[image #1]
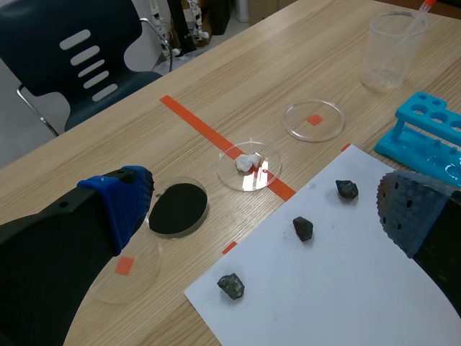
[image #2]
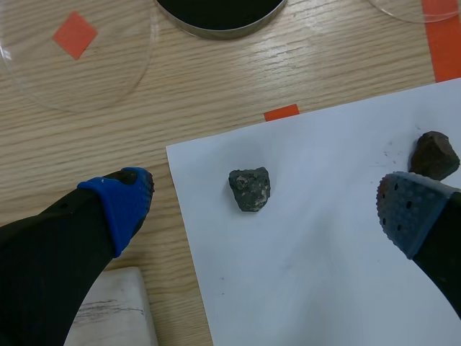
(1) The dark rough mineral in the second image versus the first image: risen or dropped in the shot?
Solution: Risen.
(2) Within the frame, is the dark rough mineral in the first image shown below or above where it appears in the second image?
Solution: Below.
